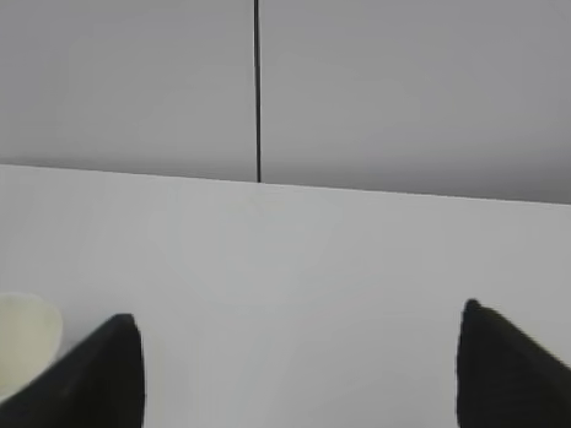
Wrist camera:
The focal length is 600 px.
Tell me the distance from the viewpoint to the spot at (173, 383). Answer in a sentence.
That's 432 millimeters.
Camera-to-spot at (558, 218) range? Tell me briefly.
Maybe 582 millimeters.
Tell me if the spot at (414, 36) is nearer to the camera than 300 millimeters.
Nope
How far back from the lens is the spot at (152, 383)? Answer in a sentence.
The camera is 432 millimeters from the spot at (152, 383).
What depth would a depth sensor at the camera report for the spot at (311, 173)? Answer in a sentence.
It's about 645 millimeters away.
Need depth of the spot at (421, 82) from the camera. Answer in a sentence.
The camera is 574 millimeters from the spot at (421, 82).
